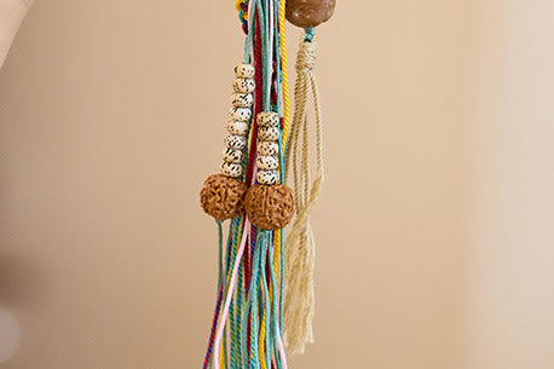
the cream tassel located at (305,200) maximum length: 0.078 metres.
